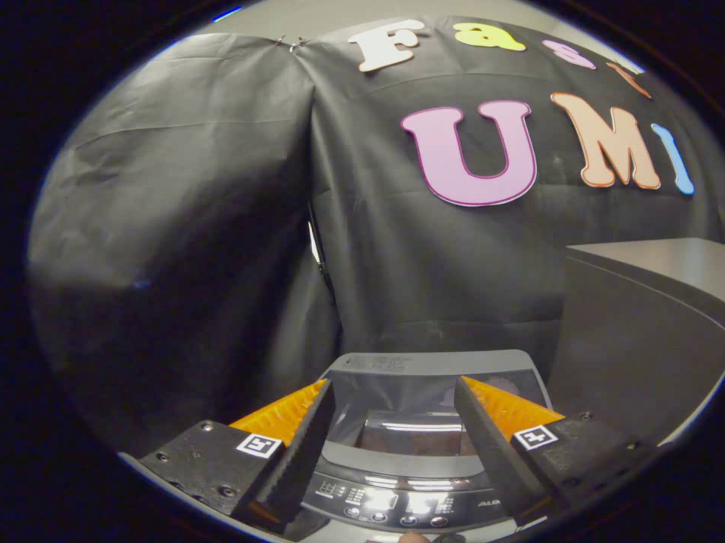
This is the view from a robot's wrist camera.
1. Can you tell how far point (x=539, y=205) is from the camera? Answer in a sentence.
Point (x=539, y=205) is at a depth of 28.1 cm.
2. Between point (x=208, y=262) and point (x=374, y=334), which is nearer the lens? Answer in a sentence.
In the comparison between point (x=374, y=334) and point (x=208, y=262), the closer to the camera is point (x=208, y=262).
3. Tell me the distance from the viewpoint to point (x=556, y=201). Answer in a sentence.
Point (x=556, y=201) is at a depth of 26.9 cm.
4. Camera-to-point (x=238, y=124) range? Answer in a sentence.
The camera is separated from point (x=238, y=124) by 30.4 cm.
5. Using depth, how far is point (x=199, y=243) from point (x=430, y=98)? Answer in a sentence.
The segment joining point (x=199, y=243) and point (x=430, y=98) has a length of 43.7 cm.
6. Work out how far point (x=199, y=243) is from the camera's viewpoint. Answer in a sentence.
Relative to the camera, point (x=199, y=243) sits at a depth of 29.8 cm.
